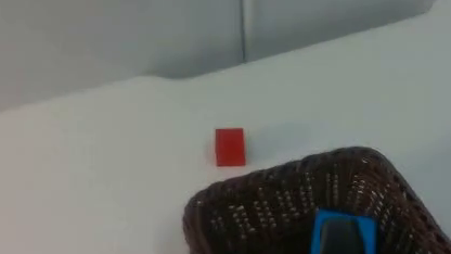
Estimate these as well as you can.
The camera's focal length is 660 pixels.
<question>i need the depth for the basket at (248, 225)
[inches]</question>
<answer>about 22.6 inches</answer>
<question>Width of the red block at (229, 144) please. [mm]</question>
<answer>about 29 millimeters</answer>
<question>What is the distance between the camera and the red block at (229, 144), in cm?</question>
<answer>about 65.5 centimeters</answer>
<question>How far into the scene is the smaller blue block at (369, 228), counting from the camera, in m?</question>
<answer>about 0.534 meters</answer>
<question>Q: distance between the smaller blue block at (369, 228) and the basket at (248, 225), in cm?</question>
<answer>about 10.7 centimeters</answer>
